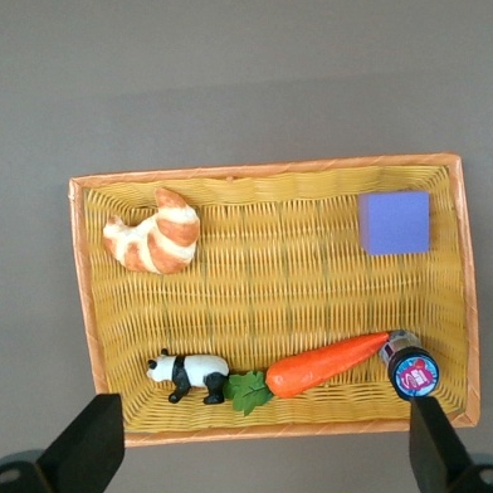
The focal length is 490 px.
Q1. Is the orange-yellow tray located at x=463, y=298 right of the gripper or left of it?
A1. Right, I think.

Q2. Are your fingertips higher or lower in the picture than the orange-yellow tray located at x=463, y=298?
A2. The fingertips are lower in the picture.

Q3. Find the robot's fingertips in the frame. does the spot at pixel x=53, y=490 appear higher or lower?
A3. In the frame, the spot at pixel x=53, y=490 appears lower than the robot's fingertips.

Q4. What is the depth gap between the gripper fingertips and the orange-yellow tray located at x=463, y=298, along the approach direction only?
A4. That'd be 0.331 meters.

